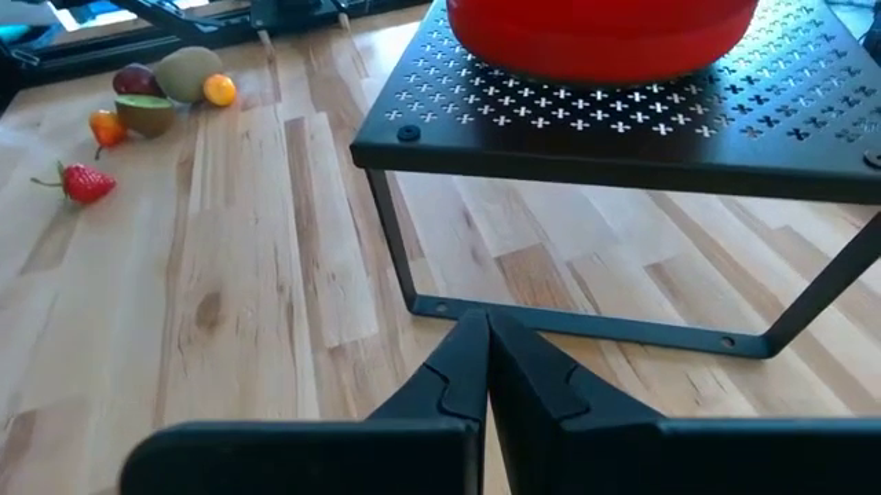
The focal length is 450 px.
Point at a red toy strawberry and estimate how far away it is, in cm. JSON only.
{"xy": [87, 184], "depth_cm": 38.4}
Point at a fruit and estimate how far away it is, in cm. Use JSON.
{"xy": [190, 63], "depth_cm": 47.1}
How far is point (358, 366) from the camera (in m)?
0.267
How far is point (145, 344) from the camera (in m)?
0.290
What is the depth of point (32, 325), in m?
0.308
